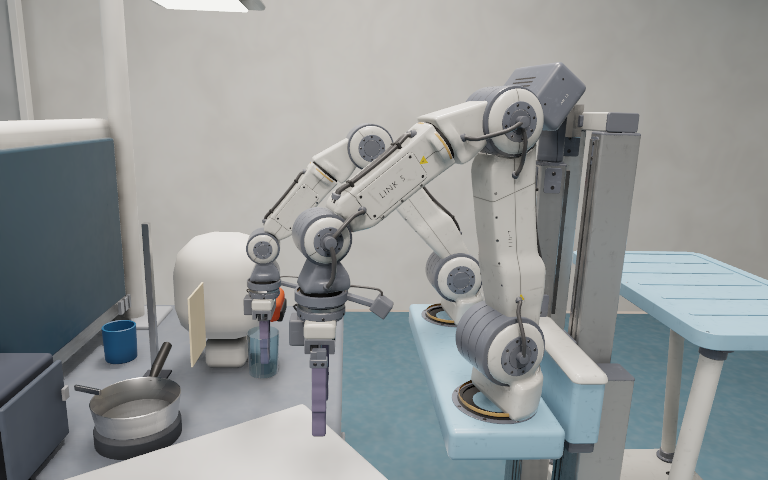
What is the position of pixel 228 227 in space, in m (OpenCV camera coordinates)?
(-1.109, -0.089, 3.927)

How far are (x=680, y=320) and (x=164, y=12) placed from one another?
3.688m

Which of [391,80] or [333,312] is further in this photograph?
[391,80]

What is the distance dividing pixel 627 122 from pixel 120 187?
4.393ft

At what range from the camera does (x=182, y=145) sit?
377.9 cm

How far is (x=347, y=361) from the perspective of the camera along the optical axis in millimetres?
3260

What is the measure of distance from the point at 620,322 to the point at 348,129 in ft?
7.929

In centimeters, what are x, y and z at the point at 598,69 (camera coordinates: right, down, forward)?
(149.6, -118.9, 384.1)

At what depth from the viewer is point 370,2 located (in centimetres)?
364.8

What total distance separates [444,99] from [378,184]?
129.43 inches

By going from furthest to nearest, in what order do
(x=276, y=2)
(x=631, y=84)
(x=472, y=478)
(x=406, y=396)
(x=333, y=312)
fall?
(x=631, y=84)
(x=276, y=2)
(x=406, y=396)
(x=472, y=478)
(x=333, y=312)

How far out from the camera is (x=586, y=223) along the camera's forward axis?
34.94 inches

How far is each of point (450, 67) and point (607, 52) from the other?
1101 millimetres

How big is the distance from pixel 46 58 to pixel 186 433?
3460mm

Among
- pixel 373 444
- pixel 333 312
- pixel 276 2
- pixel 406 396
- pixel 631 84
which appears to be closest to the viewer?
pixel 333 312

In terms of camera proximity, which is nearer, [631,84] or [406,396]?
[406,396]

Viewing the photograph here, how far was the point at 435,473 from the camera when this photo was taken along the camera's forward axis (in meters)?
2.269

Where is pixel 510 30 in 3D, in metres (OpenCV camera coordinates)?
(0.860, -1.425, 3.744)

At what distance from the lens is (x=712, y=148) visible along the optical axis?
402.1 centimetres

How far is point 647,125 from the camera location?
395.2 cm

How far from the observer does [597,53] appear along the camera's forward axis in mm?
3816

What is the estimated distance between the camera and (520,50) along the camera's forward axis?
377.8 centimetres

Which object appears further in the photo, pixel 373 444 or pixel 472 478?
pixel 373 444
